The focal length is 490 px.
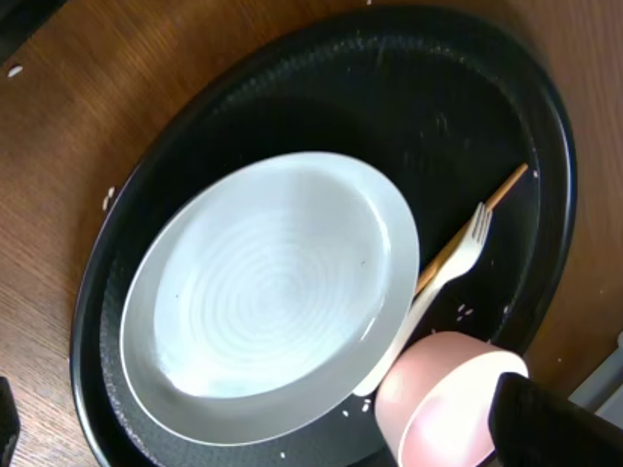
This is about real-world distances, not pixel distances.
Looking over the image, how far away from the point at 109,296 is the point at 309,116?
13.6 centimetres

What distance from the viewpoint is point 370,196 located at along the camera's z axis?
0.939ft

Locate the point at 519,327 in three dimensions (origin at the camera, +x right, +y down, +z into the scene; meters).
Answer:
(0.170, 0.078, 0.423)

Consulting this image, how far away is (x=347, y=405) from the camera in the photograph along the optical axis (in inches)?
14.41

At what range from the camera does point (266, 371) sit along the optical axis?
1.021 ft

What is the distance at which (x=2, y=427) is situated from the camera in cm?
8.4

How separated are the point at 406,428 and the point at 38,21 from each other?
0.313m

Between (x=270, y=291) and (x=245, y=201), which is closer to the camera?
(x=245, y=201)

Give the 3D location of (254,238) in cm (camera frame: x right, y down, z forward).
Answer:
(-3.2, 0.3, 26.9)

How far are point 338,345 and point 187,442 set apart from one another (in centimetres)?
11.4

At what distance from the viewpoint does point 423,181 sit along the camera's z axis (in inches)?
12.55

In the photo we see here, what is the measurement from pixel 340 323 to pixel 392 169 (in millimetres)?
105

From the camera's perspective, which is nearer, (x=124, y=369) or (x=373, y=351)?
(x=124, y=369)

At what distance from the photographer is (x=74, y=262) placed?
22.8cm

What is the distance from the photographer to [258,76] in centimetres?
22.7

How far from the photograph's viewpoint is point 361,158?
0.287 m

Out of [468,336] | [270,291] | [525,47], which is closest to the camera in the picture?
[270,291]

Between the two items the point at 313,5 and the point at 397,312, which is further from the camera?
the point at 397,312

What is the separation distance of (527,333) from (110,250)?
349 mm

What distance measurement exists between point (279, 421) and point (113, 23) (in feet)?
0.815

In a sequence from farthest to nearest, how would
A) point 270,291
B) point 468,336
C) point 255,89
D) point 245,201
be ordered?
point 468,336
point 270,291
point 245,201
point 255,89

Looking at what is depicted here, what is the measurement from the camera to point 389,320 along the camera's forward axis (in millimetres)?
328

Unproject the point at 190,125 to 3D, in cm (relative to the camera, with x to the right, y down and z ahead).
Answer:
(-5.5, -4.9, 21.6)
